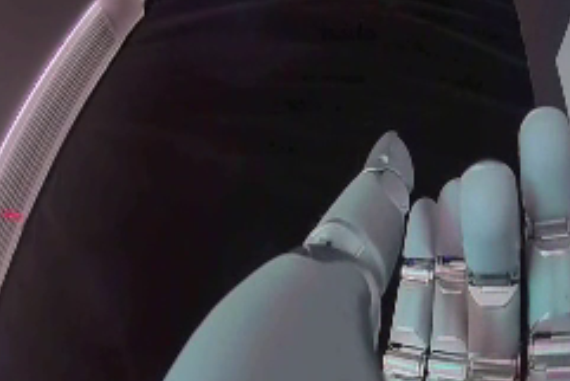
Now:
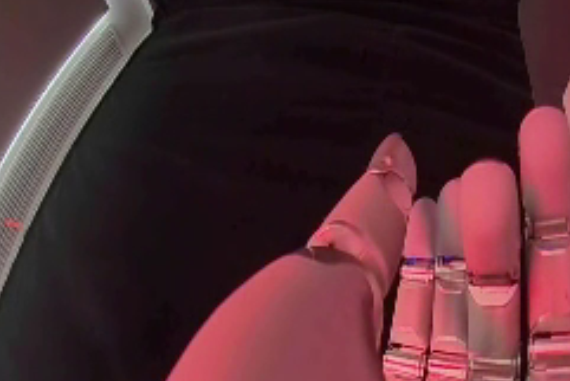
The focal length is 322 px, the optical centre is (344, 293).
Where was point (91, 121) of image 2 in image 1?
[86, 108]
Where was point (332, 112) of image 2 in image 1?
[328, 85]
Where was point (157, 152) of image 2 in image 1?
[154, 133]
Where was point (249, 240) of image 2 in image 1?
[250, 213]
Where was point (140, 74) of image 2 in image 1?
[134, 58]
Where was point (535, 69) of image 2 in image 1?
[530, 37]
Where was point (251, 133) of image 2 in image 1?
[249, 109]
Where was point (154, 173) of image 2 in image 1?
[153, 154]
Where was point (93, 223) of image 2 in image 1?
[93, 208]
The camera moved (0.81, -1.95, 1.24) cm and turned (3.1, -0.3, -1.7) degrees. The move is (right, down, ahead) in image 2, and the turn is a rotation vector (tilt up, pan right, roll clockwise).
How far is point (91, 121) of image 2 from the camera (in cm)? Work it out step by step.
Same point in image 1: (86, 108)
Lens distortion: too large to triangulate
Depth by eye: about 108.5 cm
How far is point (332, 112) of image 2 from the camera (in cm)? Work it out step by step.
Same point in image 1: (328, 85)
Lens distortion: too large to triangulate
Depth by eye: about 90.9 cm
